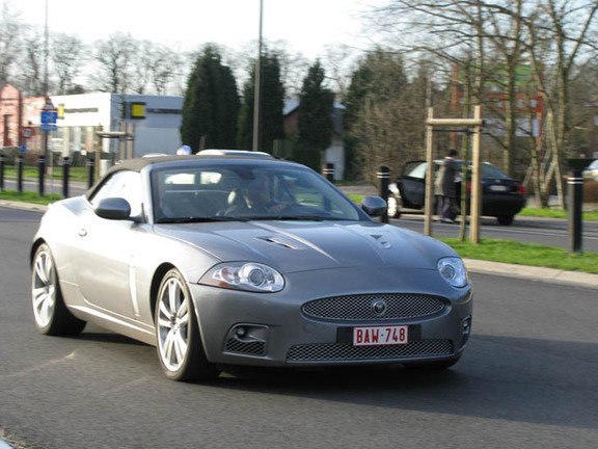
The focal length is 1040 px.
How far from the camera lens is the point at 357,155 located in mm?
64352

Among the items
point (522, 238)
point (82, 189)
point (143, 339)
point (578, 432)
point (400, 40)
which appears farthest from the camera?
point (82, 189)

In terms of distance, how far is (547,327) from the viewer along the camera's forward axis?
8474 millimetres

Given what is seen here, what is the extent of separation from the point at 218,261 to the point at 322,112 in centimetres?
6508

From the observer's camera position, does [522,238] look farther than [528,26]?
No

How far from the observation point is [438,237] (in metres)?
18.5

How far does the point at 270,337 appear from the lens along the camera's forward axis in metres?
5.52

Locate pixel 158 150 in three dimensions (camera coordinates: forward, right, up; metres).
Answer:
(71.53, -9.72, 5.13)

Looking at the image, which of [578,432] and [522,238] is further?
[522,238]

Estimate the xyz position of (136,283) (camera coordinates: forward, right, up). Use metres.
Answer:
(6.38, -1.00, -0.36)

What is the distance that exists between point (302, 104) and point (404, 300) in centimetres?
6540

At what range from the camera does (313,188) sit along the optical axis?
727 centimetres

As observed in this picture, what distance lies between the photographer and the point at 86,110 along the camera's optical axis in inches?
2822

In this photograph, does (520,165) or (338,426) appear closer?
(338,426)

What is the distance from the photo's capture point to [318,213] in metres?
6.91

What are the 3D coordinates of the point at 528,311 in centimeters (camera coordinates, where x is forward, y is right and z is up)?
(946, 209, -79)

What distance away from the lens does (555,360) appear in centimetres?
696

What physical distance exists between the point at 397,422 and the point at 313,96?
6584 centimetres

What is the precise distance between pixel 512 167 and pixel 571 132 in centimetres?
268

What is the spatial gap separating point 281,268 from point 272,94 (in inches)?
2390

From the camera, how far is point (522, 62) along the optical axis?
28.6m

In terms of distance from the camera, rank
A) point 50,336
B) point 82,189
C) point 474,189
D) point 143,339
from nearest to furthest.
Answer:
point 143,339
point 50,336
point 474,189
point 82,189

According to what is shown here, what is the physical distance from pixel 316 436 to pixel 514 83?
2569 centimetres
